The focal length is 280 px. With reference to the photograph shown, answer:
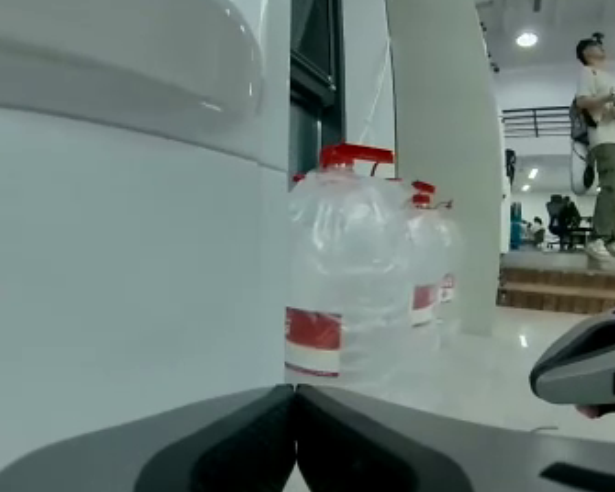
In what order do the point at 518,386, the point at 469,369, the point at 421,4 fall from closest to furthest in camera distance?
the point at 518,386
the point at 469,369
the point at 421,4

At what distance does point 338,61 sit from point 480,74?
0.68 meters

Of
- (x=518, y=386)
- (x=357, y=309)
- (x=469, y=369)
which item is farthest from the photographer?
(x=469, y=369)

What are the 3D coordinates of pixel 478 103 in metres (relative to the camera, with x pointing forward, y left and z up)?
(0.929, -0.672, 0.552)

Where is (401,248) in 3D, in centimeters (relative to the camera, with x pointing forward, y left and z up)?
(41.4, -14.3, -0.4)

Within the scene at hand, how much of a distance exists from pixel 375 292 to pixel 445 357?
521 millimetres

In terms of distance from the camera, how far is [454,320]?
3.056ft

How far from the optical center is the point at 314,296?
1.282 ft

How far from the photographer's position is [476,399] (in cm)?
48.5

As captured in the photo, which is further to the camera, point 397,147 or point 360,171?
point 397,147

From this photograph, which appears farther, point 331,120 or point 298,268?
point 331,120

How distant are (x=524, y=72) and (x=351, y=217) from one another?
6.39 m

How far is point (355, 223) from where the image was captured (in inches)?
15.23

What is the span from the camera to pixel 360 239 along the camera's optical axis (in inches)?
15.17

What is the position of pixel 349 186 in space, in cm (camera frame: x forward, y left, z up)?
(40.2, -6.3, 8.8)

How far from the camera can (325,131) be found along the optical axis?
4.324ft

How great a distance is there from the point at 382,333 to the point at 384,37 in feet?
4.49

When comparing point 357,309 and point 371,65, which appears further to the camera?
point 371,65

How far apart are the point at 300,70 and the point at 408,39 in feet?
1.75

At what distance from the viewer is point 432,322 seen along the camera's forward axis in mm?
677

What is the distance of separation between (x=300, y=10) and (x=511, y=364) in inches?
70.74

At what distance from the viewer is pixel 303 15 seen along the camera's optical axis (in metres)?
1.26

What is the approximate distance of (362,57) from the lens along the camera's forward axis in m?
1.20
